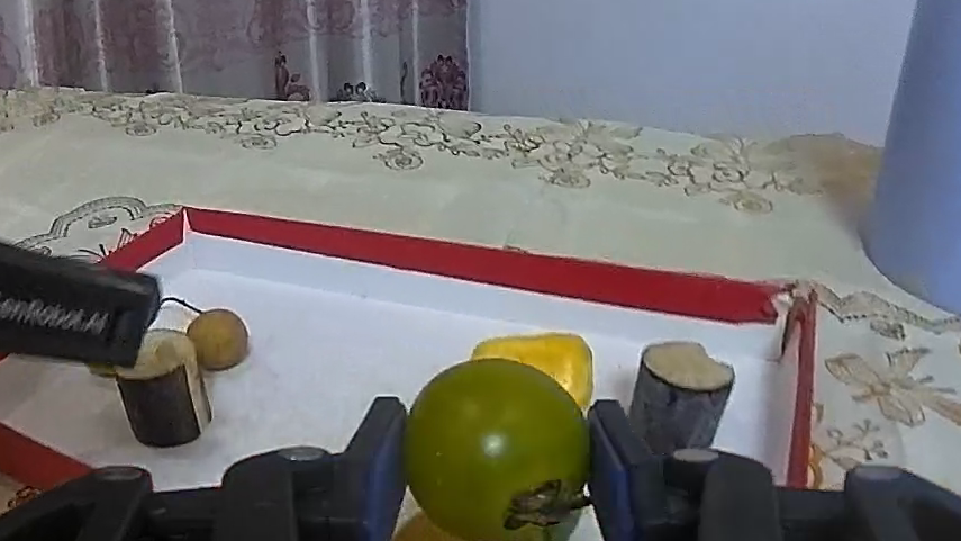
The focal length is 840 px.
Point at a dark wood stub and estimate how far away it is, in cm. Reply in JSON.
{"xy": [685, 395], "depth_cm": 28.0}
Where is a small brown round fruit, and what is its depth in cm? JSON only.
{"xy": [218, 339], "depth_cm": 33.8}
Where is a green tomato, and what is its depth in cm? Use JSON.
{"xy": [499, 470], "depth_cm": 12.1}
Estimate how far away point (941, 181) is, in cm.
39.1
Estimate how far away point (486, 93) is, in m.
1.467
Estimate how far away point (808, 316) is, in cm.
32.3
